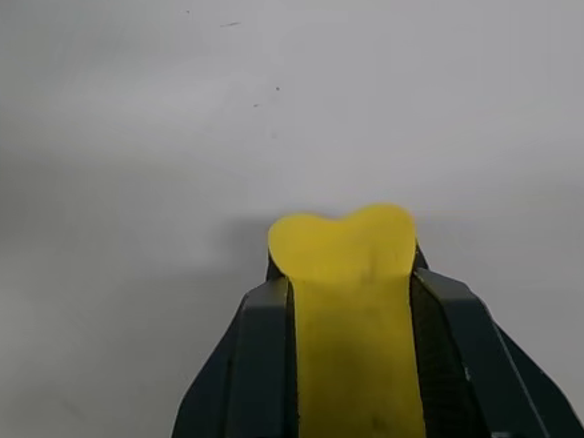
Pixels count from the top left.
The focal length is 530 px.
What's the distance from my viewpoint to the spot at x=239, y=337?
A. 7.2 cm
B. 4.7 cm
A. 7.2 cm
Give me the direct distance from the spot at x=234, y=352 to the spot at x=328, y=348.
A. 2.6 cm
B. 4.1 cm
A. 2.6 cm
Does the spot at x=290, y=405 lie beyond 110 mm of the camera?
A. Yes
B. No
B. No
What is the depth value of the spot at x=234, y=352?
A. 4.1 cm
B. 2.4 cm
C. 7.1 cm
C. 7.1 cm
